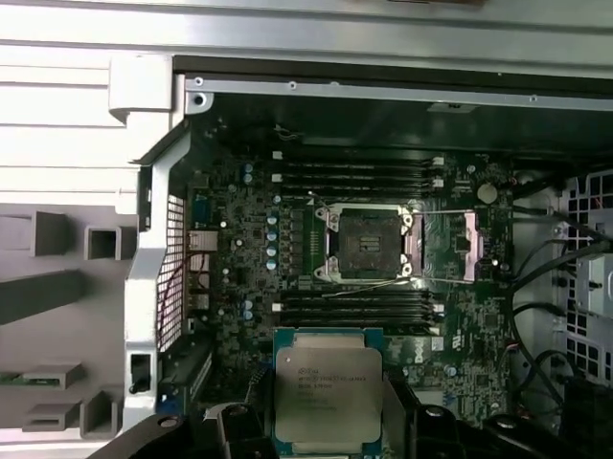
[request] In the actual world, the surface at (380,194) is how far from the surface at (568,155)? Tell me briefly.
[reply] Straight-line distance, the surface at (380,194) to the surface at (568,155): 18.4cm.
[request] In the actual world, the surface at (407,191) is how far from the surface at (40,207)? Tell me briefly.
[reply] Straight-line distance, the surface at (407,191) to the surface at (40,207): 34.5cm.
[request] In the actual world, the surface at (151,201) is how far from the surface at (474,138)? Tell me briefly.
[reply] Straight-line distance, the surface at (151,201) to the surface at (474,138): 26.3cm.
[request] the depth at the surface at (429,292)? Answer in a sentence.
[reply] The camera sees the surface at (429,292) at a depth of 36.0cm.
